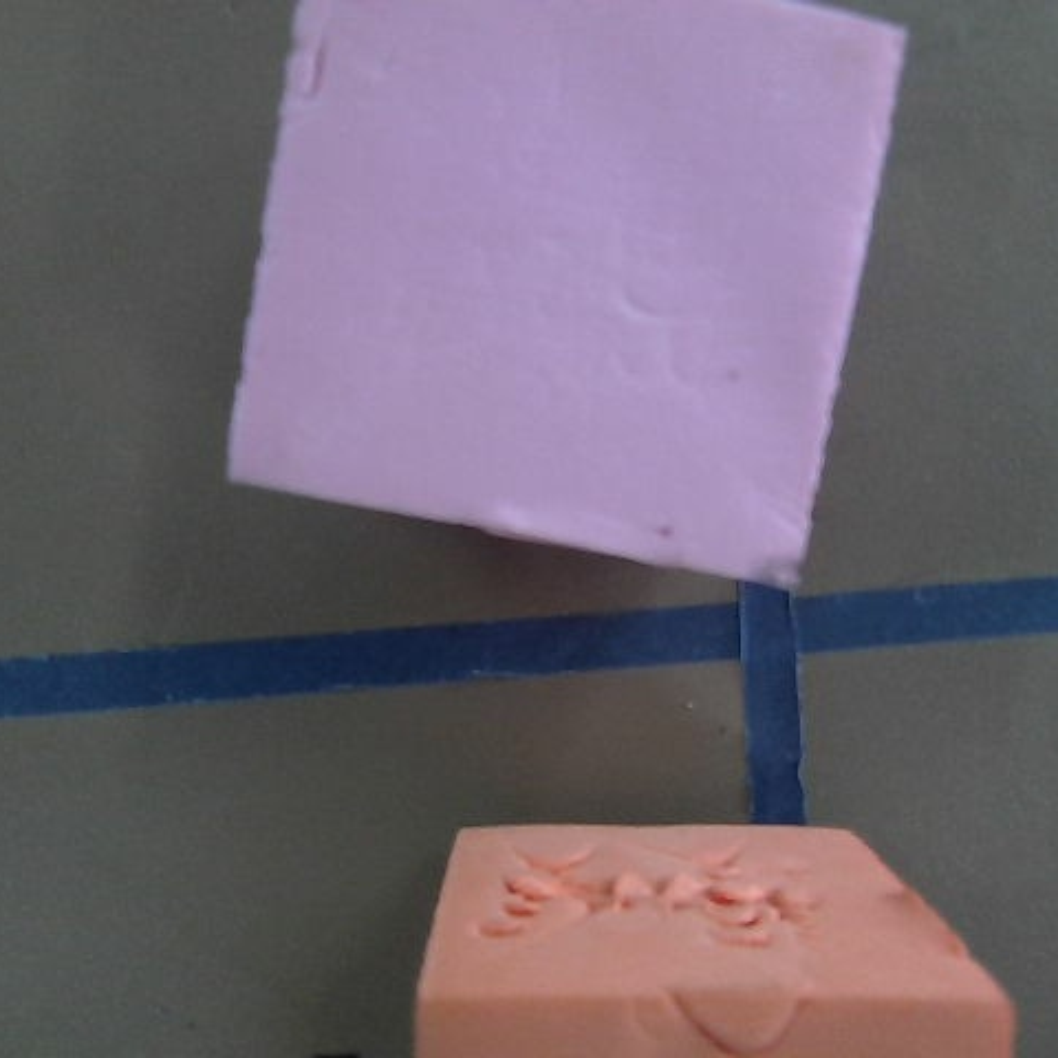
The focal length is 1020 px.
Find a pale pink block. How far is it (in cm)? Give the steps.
Location: (554, 285)
Edges: (266, 204), (851, 304)
Apparent span = sqrt((851 - 266)**2 + (304 - 204)**2) = 593 px
Physical span ~ 6.1 cm
Depth = focal length * physical span / apparent span = 1020 * 6.1 / 593 = 10.5 cm
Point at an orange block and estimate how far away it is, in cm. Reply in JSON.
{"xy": [706, 973], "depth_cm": 10.6}
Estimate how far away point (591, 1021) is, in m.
0.101
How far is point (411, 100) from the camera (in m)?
0.104
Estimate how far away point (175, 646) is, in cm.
16.7
